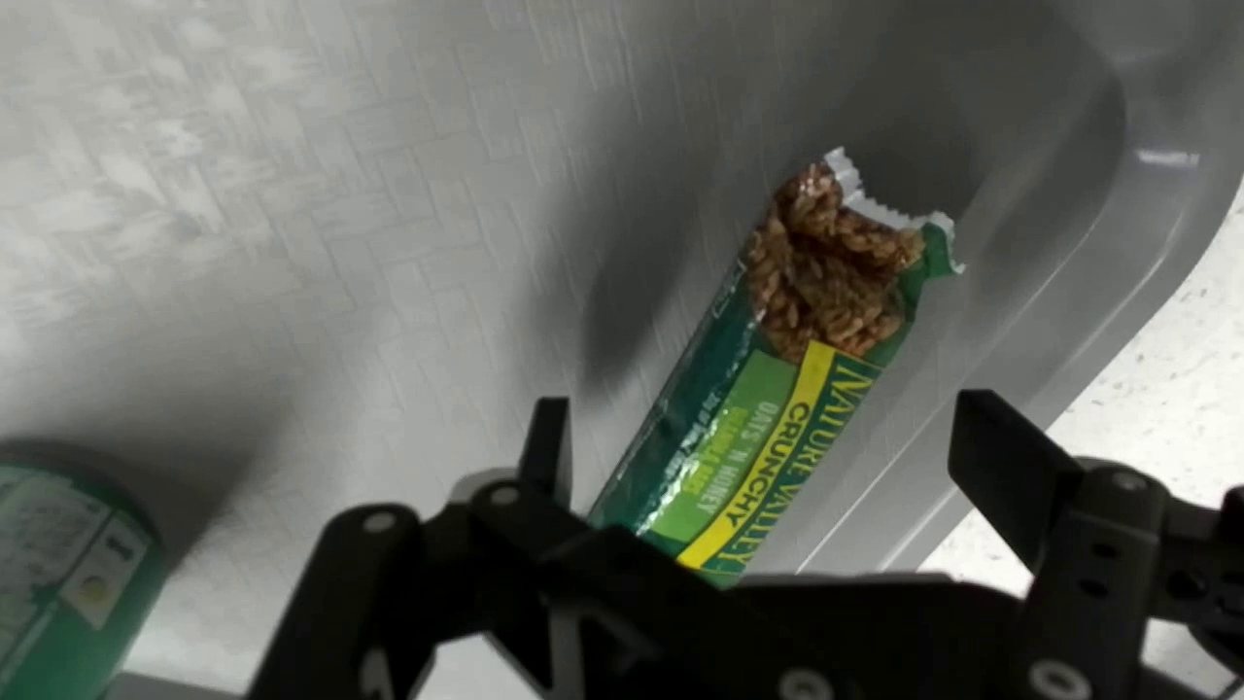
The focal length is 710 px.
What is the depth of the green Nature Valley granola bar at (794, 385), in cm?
16.9
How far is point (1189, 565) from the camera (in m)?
0.110
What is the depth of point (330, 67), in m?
0.137
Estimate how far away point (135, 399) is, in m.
0.162
